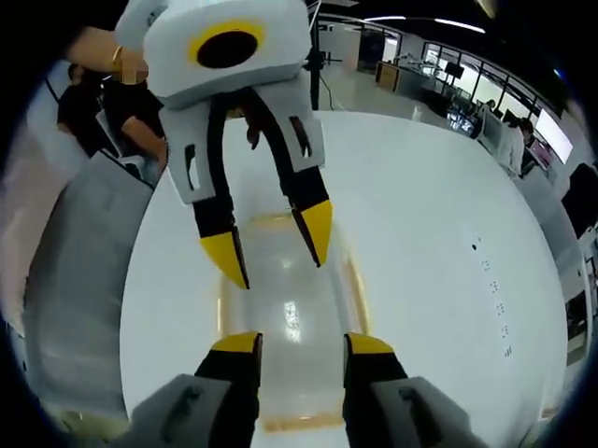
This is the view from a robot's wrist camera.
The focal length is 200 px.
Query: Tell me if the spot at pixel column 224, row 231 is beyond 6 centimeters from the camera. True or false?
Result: True.
